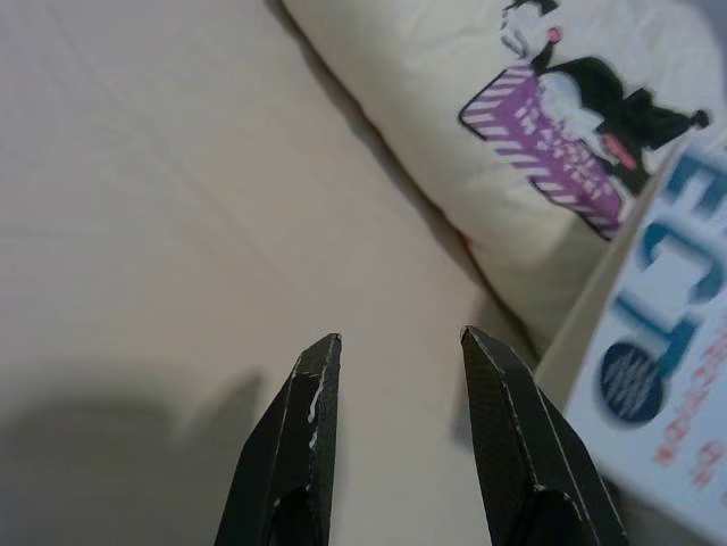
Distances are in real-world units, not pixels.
The distance separating pixel <665, 481> and pixel <439, 87> is roughly 8 inches.
The camera depth at pixel <612, 106> is 13 inches.
Pixel <476, 115> is farther from the camera than pixel <698, 349> by 3 inches.
The real-world distance between pixel <698, 349> and pixel <365, 148> is approximately 8 inches.
